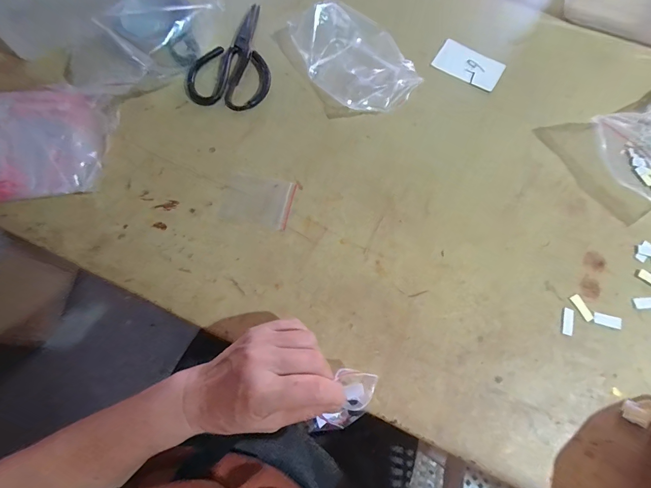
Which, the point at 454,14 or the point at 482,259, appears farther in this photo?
the point at 454,14

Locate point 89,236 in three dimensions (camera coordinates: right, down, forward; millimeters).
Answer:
(-248, -8, 359)

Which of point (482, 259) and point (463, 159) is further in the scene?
point (463, 159)

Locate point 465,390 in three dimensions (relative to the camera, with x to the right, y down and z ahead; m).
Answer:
(0.137, 0.144, 0.335)

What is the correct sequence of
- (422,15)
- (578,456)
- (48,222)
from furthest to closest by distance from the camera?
(422,15), (48,222), (578,456)

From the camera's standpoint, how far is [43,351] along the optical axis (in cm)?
89.4

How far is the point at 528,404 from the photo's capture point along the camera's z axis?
0.33m

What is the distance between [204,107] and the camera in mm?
432

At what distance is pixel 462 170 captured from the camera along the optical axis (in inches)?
16.53

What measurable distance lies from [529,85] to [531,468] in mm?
459

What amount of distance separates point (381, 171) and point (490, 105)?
0.18 meters

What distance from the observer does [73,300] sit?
95.1 centimetres

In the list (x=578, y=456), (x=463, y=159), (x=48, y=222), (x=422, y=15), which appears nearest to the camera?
(x=578, y=456)

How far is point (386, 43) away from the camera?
1.442 feet

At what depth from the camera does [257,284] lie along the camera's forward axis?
35.8cm

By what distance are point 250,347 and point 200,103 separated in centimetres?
32.0

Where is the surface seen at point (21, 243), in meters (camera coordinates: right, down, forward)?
(-0.578, 0.000, 0.648)

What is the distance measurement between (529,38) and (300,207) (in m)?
0.44

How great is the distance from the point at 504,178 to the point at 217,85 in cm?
38.4

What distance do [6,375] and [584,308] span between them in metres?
1.20

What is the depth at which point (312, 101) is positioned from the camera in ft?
1.46

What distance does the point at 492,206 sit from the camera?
40.8cm

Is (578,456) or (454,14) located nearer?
(578,456)
